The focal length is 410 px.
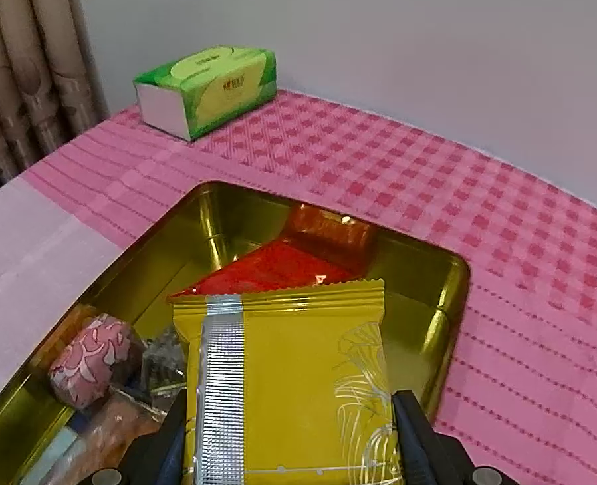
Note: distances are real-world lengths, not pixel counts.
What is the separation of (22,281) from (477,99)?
426mm

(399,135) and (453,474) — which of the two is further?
(399,135)

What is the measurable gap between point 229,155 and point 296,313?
0.278 meters

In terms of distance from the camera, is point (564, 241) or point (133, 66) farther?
point (133, 66)

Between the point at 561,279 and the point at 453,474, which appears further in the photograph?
the point at 561,279

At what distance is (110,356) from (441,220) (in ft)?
0.799

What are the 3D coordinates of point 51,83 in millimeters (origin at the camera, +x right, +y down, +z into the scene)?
(-501, -343, 689)

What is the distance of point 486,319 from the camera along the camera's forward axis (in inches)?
9.06

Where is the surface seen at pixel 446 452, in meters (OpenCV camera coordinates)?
(0.034, 0.046, 0.079)

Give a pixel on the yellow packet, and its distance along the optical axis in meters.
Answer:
(291,428), 0.093 meters

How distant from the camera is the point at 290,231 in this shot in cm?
25.2

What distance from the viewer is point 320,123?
41.5 cm

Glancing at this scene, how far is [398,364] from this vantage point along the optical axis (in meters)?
0.208

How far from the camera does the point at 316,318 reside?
0.119 m

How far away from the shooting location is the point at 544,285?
0.249m

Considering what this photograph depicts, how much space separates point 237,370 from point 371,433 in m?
0.039

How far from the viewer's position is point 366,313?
12.2cm

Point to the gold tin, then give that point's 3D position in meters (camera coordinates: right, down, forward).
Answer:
(191, 215), at (-0.067, -0.018, 0.251)

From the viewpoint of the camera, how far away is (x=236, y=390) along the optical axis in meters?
0.100
